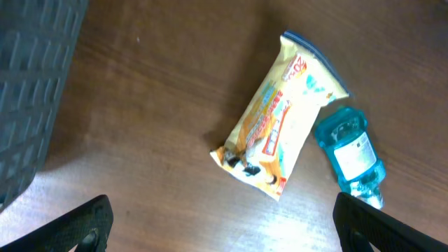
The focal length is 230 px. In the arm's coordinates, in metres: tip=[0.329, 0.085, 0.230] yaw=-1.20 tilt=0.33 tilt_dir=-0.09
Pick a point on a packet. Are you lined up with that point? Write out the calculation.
Packet: pixel (301, 87)
Where the gripper would land: (198, 123)
Offset right in the picture ≈ 0.133 m
Offset up in the picture ≈ 0.053 m
Picture right, in the arm's axes = (cos(yaw), sin(yaw)) = (cos(-1.20), sin(-1.20)) = (0.362, -0.932)
Picture up, in the arm's axes = (-sin(yaw), cos(yaw)) = (0.932, 0.362)
Move = offset right × picture right + offset up × picture up = 0.133 × (0.362, -0.932) + 0.053 × (0.932, 0.362) = (0.098, -0.105) m
Target = tip + move = (0.329, 0.085) + (0.098, -0.105) = (0.427, -0.020) m
Length of the move = √(0.098² + (-0.105)²) = 0.144 m
Lined up (within 0.02 m)? 0.144 ≥ 0.02, so no
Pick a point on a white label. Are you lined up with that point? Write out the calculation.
White label: pixel (355, 155)
Where the gripper would land: (198, 123)
Offset right in the picture ≈ 0.233 m
Offset up in the picture ≈ -0.046 m
Picture right, in the arm's axes = (cos(yaw), sin(yaw)) = (cos(-1.20), sin(-1.20)) = (0.362, -0.932)
Picture up, in the arm's axes = (-sin(yaw), cos(yaw)) = (0.932, 0.362)
Move = offset right × picture right + offset up × picture up = 0.233 × (0.362, -0.932) + (-0.046) × (0.932, 0.362) = (0.041, -0.234) m
Target = tip + move = (0.329, 0.085) + (0.041, -0.234) = (0.370, -0.149) m
Length of the move = √(0.041² + (-0.234)²) = 0.238 m
Lined up (within 0.02 m)? 0.238 ≥ 0.02, so no
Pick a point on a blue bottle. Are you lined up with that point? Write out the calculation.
Blue bottle: pixel (343, 138)
Where the gripper would land: (198, 123)
Offset right in the picture ≈ 0.212 m
Offset up in the picture ≈ -0.021 m
Picture right, in the arm's axes = (cos(yaw), sin(yaw)) = (cos(-1.20), sin(-1.20)) = (0.362, -0.932)
Picture up, in the arm's axes = (-sin(yaw), cos(yaw)) = (0.932, 0.362)
Move = offset right × picture right + offset up × picture up = 0.212 × (0.362, -0.932) + (-0.021) × (0.932, 0.362) = (0.057, -0.205) m
Target = tip + move = (0.329, 0.085) + (0.057, -0.205) = (0.386, -0.120) m
Length of the move = √(0.057² + (-0.205)²) = 0.213 m
Lined up (within 0.02 m)? 0.213 ≥ 0.02, so no
